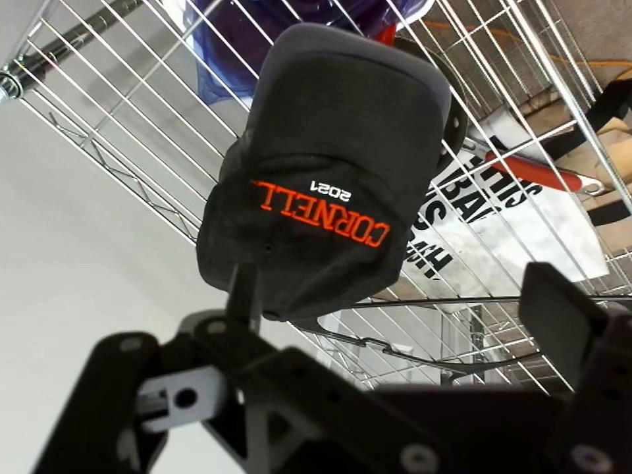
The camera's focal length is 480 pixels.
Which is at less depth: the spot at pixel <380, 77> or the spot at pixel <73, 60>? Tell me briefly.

The spot at pixel <380, 77>, it seems.

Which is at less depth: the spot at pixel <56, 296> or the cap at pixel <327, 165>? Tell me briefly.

The cap at pixel <327, 165>, it seems.

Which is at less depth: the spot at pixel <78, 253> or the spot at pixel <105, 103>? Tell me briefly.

The spot at pixel <78, 253>, it seems.

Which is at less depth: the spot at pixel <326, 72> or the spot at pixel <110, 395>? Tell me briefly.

The spot at pixel <110, 395>, it seems.

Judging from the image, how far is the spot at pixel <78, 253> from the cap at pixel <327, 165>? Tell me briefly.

roughly 44.1 cm

